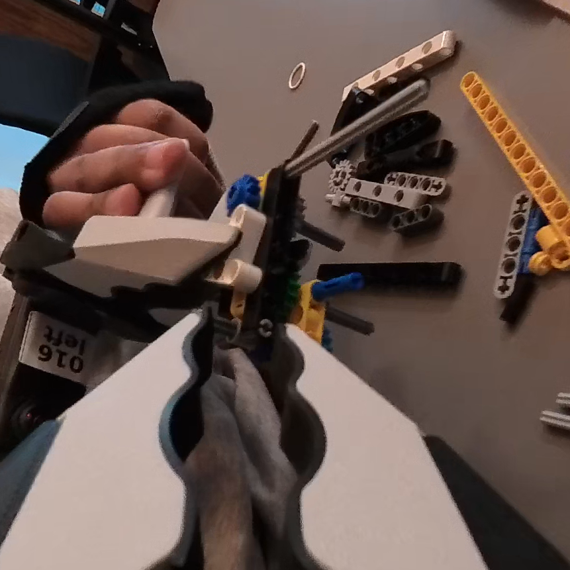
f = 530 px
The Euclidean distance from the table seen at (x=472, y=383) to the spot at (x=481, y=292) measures 4 cm.
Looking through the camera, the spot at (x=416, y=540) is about 7 cm away.
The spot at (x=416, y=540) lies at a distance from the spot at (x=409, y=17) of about 29 cm.
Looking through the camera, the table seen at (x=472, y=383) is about 20 cm away.
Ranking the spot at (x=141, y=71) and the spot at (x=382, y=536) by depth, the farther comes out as the spot at (x=141, y=71).
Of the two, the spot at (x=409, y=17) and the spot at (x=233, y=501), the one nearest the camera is the spot at (x=233, y=501).
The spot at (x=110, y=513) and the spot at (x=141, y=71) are 110 cm apart.
